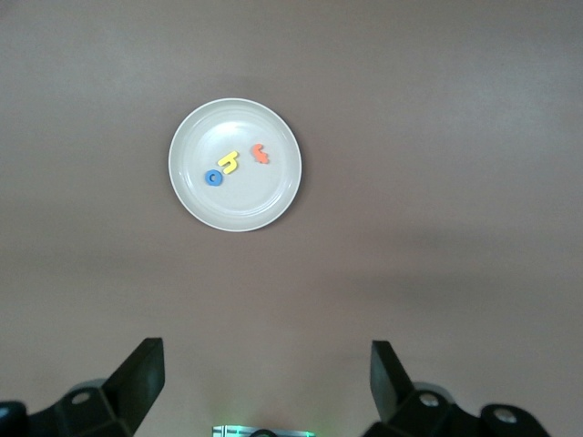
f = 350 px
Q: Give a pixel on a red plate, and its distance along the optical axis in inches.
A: I don't see a red plate.
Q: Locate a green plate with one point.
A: The camera can't see the green plate from here.
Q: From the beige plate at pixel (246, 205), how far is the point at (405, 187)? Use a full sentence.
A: The beige plate at pixel (246, 205) and the point at (405, 187) sit about 10 in from each other.
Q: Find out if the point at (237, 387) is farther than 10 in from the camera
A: Yes.
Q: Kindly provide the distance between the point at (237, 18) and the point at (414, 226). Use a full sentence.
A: As the crow flies, the point at (237, 18) to the point at (414, 226) is 16 in.
